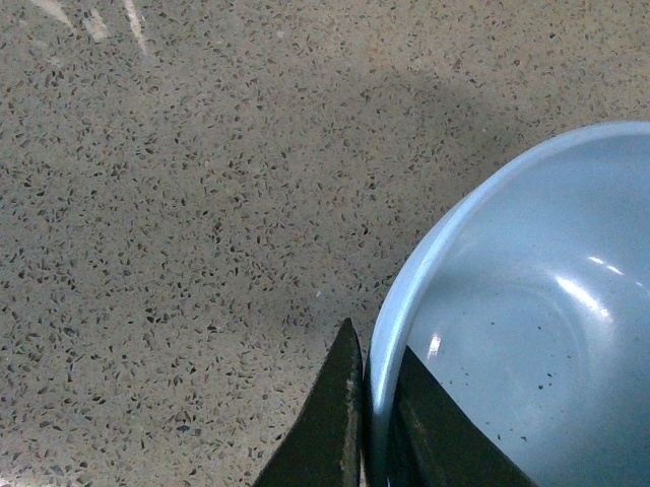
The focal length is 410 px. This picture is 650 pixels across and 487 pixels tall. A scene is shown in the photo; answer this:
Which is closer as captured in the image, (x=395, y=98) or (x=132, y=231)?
(x=132, y=231)

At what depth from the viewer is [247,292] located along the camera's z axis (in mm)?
155

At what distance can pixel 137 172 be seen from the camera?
0.514 ft

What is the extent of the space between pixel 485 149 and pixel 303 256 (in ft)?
0.313

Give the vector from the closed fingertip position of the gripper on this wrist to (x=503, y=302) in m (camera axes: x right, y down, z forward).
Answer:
(0.049, -0.004, 0.030)

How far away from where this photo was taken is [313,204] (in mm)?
165

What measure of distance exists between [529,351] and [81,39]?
20.7cm

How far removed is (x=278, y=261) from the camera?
0.159 metres

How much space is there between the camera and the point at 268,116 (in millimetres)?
168

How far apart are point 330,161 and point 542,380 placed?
0.369ft

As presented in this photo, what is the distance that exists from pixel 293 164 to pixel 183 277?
0.062 metres

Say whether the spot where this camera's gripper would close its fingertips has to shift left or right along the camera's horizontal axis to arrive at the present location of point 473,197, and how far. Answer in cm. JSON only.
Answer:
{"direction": "right", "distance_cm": 1.9}

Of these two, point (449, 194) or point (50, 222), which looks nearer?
point (50, 222)

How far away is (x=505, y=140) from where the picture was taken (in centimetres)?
18.3

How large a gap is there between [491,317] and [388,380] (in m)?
0.071

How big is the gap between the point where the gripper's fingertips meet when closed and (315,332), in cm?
5.7

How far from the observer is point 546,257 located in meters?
0.128

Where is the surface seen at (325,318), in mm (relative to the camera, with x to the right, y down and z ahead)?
(0, 27, 158)

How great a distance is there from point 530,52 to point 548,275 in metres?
0.123

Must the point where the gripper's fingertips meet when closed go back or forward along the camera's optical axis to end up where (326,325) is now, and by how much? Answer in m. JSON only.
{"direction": "forward", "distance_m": 0.056}

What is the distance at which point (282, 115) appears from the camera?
169mm

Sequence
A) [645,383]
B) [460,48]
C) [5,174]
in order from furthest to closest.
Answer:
1. [460,48]
2. [5,174]
3. [645,383]

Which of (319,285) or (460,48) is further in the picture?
(460,48)

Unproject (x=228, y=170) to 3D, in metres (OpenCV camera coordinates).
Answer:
(-0.039, -0.031, 0.162)

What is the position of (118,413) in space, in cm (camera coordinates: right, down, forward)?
(-7.3, 5.8, 14.2)

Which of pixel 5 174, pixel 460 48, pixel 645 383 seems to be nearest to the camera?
pixel 645 383

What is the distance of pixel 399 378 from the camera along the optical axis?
0.251 feet
